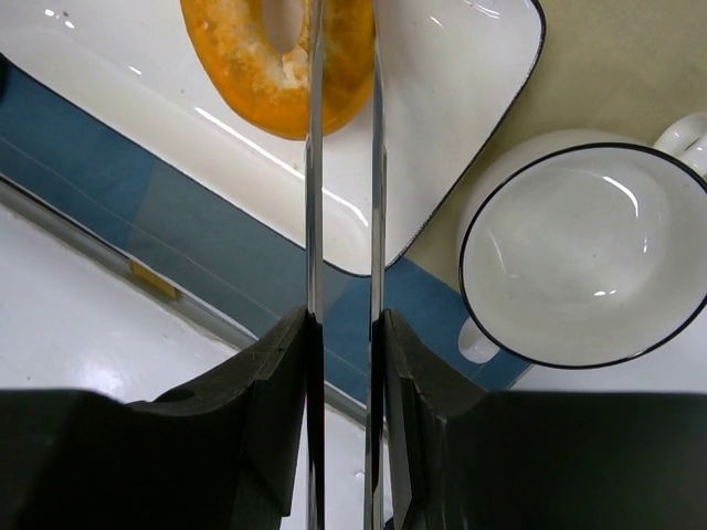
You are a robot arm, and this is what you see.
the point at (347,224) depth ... 23.8 centimeters
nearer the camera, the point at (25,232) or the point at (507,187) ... The point at (507,187)
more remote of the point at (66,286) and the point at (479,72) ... The point at (66,286)
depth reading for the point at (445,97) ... 20.3 centimeters
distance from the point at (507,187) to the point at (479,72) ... 5.5 centimeters
